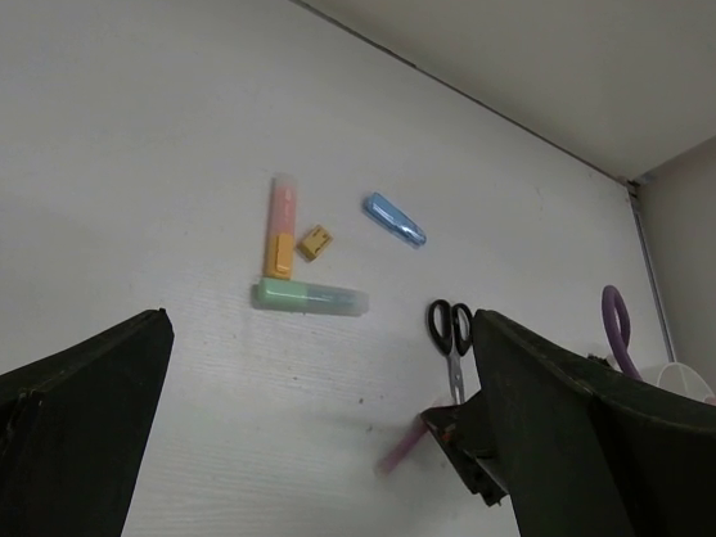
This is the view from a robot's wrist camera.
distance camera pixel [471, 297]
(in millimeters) About 609 mm
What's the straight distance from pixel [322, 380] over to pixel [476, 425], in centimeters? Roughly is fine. About 18 cm
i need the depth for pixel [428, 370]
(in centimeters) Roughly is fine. About 53 cm
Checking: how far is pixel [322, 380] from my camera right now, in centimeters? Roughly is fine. About 46 cm
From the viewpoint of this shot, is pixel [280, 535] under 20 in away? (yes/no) Yes
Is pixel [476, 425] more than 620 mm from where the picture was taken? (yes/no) No
